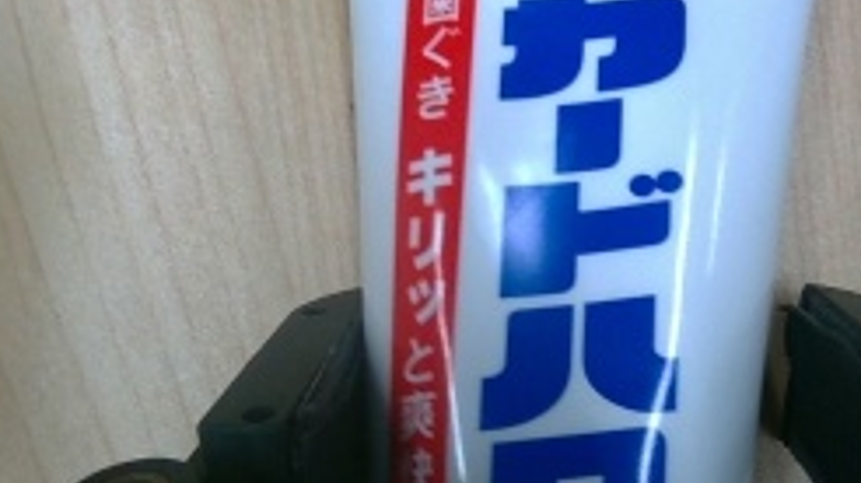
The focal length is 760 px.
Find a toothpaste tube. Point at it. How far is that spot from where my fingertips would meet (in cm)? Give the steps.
Where the fingertips would meet: at (604, 397), depth ≈ 11.2 cm
Toothpaste tube: at (579, 64), depth ≈ 7.6 cm
Ahead = object depth - fingertip depth = 7.6 - 11.2 = -3.6 cm
Right of the fingertips ≈ -0.6 cm
Down from the fingertips ≈ -3.5 cm
Total distance = √(ahead² + right² + down²) = √((-3.6)² + (-0.6)² + (-3.5)²) = 5.1 cm
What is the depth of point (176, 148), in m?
0.103
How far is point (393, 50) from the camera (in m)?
0.075
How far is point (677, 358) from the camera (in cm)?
7.6
